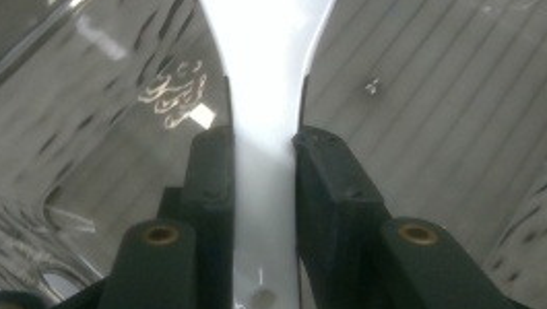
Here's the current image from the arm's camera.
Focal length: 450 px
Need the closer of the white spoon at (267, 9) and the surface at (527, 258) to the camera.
The white spoon at (267, 9) is closer.
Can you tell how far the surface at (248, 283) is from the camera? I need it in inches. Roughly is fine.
Approximately 4 inches.
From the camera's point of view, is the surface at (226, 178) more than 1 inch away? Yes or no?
Yes
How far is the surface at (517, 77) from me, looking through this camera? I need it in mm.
Maybe 206 millimetres.
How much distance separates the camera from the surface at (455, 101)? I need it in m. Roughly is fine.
It's 0.20 metres away.
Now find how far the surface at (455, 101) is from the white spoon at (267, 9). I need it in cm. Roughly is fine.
14 centimetres or so.
